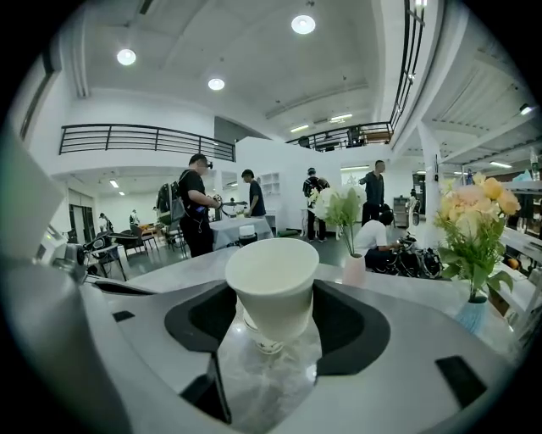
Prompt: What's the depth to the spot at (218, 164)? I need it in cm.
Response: Estimated at 421.5 centimeters.

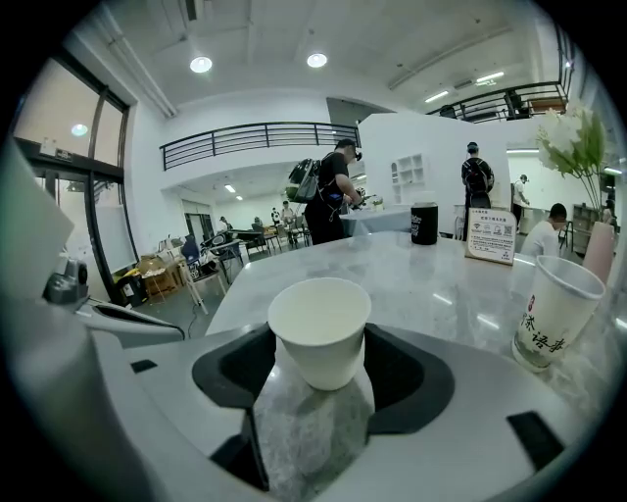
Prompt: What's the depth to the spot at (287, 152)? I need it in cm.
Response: Estimated at 353.0 centimeters.

